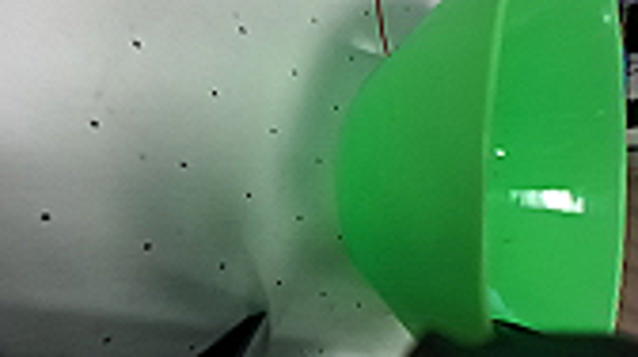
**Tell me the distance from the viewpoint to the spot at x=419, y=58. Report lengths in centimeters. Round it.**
10 centimeters from the camera.

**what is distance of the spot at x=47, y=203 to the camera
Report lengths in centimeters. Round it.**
Its depth is about 9 centimeters.

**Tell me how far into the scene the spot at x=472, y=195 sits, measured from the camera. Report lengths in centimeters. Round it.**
The camera is 7 centimeters from the spot at x=472, y=195.

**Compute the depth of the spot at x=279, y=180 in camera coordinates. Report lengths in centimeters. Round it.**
The camera is 13 centimeters from the spot at x=279, y=180.

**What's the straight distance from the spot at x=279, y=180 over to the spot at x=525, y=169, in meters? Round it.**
Roughly 0.17 meters in a straight line.

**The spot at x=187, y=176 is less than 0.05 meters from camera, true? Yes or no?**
No.

